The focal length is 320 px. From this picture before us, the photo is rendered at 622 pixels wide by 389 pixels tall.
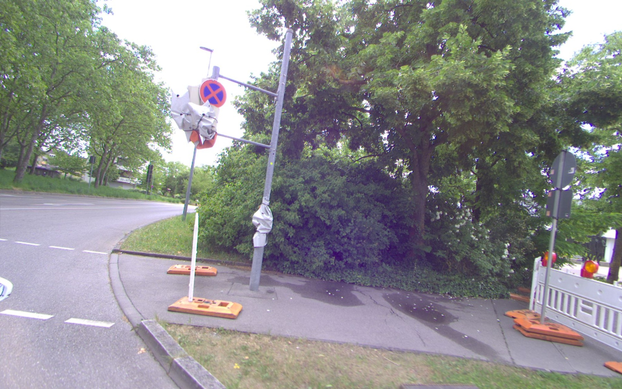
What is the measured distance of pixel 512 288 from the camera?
31.0 ft

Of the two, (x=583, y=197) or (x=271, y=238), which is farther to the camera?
(x=583, y=197)

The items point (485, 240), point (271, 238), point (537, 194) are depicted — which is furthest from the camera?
point (537, 194)

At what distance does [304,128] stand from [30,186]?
839 inches

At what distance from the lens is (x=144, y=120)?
3156 centimetres

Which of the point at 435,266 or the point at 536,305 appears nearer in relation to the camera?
the point at 536,305

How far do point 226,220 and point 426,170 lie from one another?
5.85 meters

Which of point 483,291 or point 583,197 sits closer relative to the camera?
point 483,291

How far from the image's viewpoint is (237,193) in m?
7.96

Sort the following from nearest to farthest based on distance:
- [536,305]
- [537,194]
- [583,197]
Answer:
[536,305], [537,194], [583,197]

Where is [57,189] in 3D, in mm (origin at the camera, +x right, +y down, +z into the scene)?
(-18211, -955, 22817)

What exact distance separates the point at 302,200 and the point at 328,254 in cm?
148

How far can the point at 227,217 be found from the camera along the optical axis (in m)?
7.58

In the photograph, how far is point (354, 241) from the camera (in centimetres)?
748

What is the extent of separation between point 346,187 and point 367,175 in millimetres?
2808

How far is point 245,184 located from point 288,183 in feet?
7.03

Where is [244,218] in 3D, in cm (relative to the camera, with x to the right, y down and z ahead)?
(-159, 35, 748)

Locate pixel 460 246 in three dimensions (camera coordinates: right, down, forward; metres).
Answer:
(3.88, 1.08, 8.37)

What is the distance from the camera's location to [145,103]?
25.5m

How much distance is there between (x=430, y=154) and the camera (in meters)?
9.42

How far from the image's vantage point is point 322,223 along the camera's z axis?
27.1 feet

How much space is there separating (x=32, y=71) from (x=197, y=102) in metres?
16.7

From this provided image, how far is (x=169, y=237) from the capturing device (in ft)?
30.1
